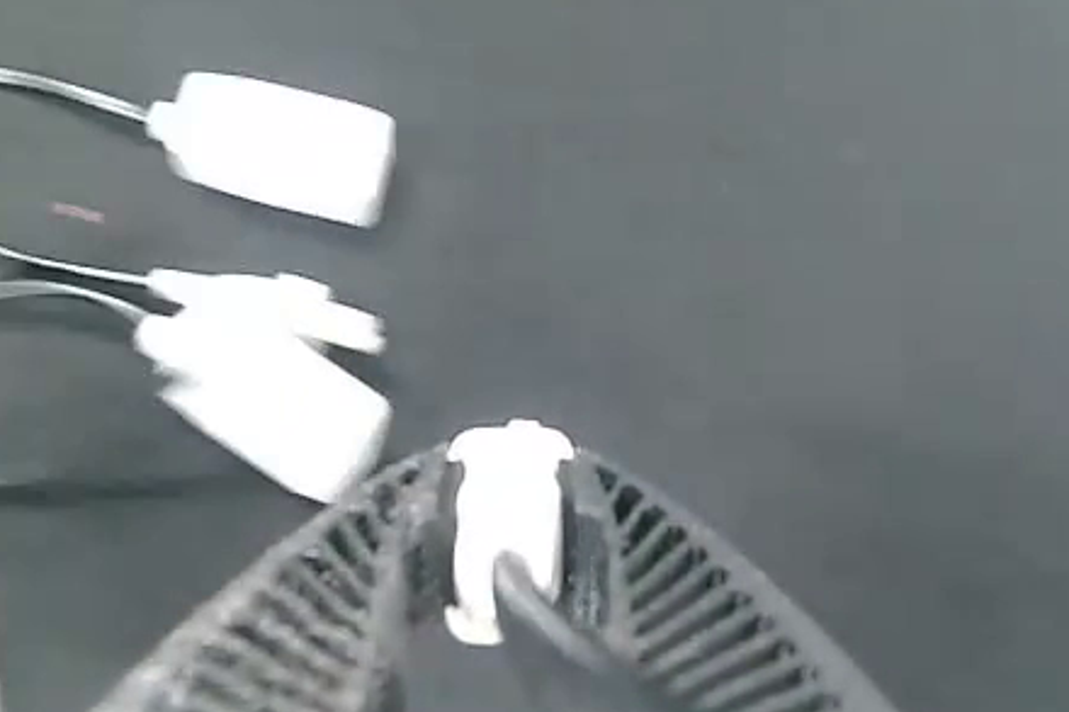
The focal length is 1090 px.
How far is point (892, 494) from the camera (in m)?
0.311
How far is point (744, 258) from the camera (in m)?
0.330
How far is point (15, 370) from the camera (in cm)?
28.0
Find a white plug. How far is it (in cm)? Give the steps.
Pixel: (263, 142)
Edge pixels: (148, 115), (387, 171)
Apparent size = √((387 − 148)² + (171 − 115)²) = 245 px
Physical size ≈ 6.8 cm
Depth = focal length × physical size ÷ apparent size = 1090 × 6.8 ÷ 245 = 30.3 cm
